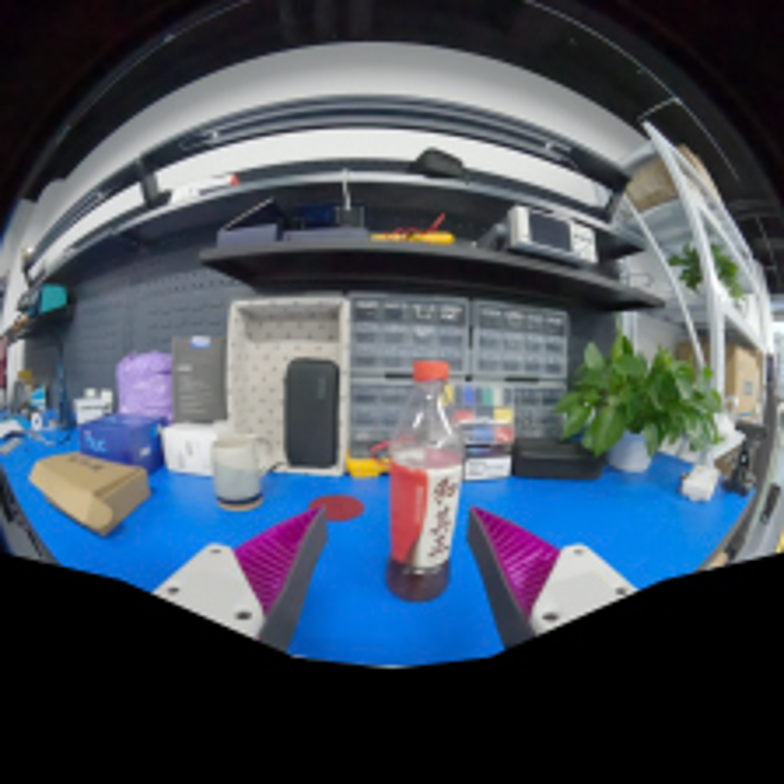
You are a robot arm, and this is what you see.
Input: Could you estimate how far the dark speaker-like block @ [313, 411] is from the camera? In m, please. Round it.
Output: 0.58 metres
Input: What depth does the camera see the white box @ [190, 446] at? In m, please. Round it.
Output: 0.50 metres
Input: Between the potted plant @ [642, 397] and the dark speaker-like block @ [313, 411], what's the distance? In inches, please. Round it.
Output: 27 inches
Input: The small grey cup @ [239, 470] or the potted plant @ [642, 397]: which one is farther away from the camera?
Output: the potted plant
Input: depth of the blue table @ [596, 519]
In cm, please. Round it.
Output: 38 centimetres
